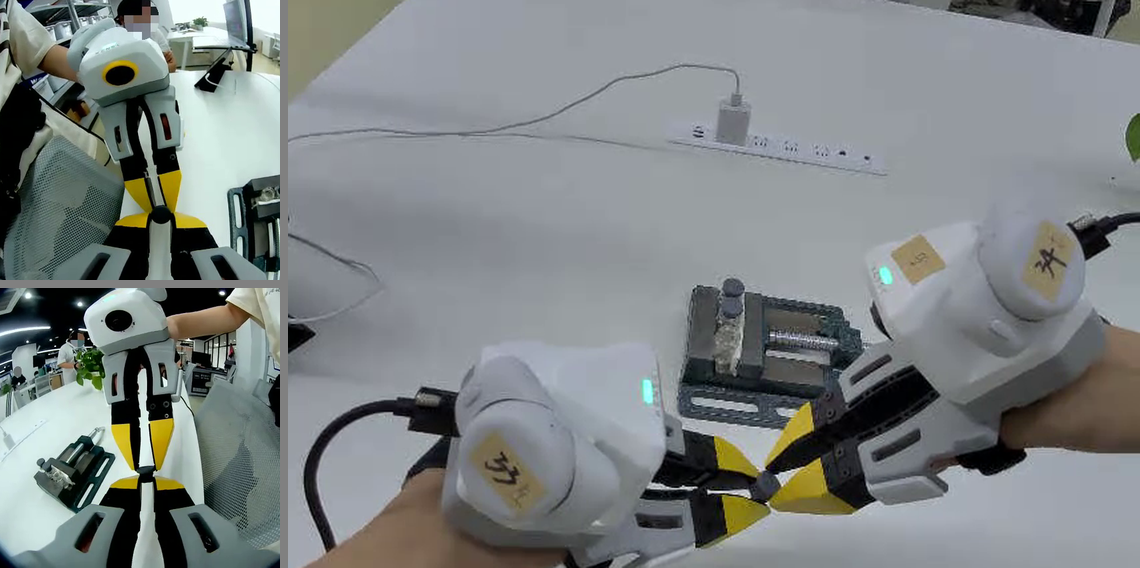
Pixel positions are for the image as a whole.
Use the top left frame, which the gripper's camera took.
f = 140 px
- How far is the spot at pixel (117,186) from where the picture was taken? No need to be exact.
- I'd estimate 26 cm.
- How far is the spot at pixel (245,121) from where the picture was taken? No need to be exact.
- I'd estimate 27 cm.
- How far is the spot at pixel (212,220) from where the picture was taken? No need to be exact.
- I'd estimate 17 cm.
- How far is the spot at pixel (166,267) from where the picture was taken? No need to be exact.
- I'd estimate 14 cm.
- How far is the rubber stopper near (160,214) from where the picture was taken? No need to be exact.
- I'd estimate 11 cm.
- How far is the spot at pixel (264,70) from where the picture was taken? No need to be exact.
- I'd estimate 181 cm.
